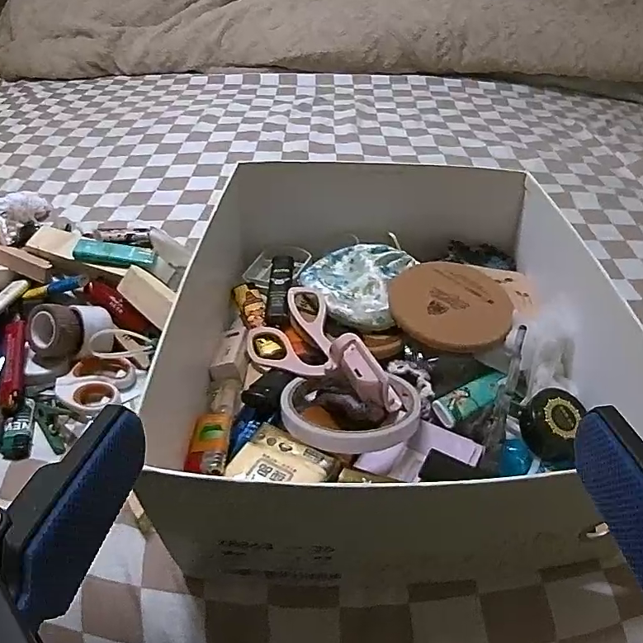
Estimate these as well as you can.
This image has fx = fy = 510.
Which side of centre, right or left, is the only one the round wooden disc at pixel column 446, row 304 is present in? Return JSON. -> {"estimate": "right"}
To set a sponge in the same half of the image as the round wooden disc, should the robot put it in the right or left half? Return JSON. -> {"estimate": "right"}
